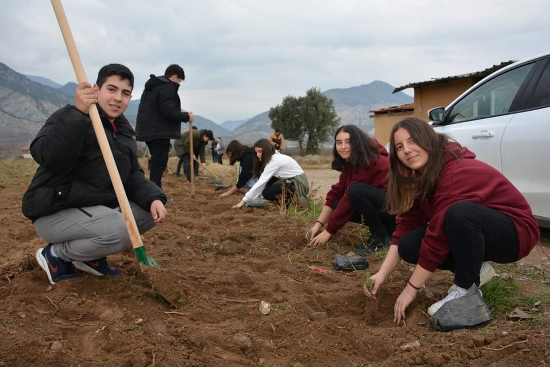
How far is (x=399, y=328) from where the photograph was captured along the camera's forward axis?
2.35m

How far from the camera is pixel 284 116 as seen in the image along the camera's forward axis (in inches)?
1383

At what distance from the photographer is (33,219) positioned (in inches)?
109

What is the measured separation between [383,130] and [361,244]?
1428 centimetres

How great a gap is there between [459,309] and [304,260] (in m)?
1.63

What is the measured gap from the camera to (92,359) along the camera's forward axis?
198 centimetres

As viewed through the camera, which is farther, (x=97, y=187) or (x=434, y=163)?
(x=97, y=187)

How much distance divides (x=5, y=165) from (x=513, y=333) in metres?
16.0

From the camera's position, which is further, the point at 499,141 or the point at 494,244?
the point at 499,141

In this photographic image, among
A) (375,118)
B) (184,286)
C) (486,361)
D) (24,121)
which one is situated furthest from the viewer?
(24,121)

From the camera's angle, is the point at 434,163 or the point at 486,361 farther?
the point at 434,163

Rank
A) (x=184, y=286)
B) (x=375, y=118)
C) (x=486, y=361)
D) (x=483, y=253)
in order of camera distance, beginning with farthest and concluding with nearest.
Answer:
1. (x=375, y=118)
2. (x=184, y=286)
3. (x=483, y=253)
4. (x=486, y=361)

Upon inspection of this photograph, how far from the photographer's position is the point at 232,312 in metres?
2.60

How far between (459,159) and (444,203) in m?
0.25

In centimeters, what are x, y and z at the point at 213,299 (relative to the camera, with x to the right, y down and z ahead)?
(-38, 71, 277)

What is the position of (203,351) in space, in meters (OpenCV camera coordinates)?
(-0.34, 0.79, 2.10)

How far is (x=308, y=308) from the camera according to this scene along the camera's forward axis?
264 cm

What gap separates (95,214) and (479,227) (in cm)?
219

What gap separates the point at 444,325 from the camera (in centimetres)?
225

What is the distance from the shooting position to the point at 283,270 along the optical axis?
346 centimetres

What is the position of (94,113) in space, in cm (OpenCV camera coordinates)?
(-103, -40, 256)

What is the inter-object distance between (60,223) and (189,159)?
809 cm

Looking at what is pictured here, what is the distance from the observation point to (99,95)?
9.37ft
